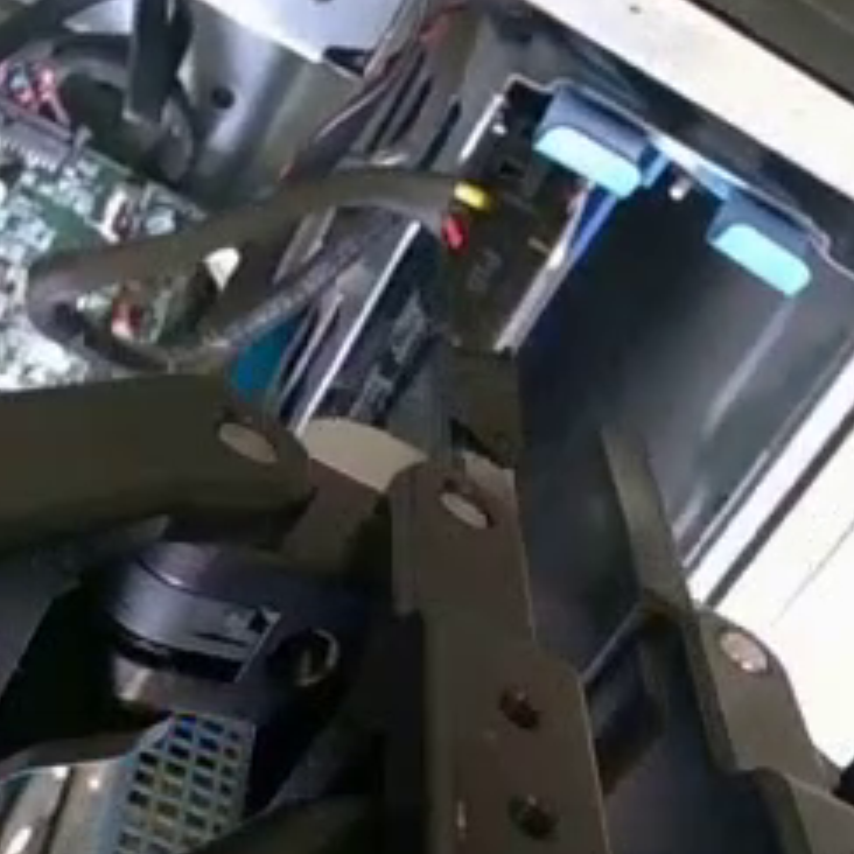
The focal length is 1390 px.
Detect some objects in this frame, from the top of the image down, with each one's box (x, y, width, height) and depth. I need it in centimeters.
black cable: [35, 32, 165, 150]; 32.1 cm
black cable: [284, 49, 143, 133]; 26.2 cm
black cable: [28, 172, 434, 196]; 18.5 cm

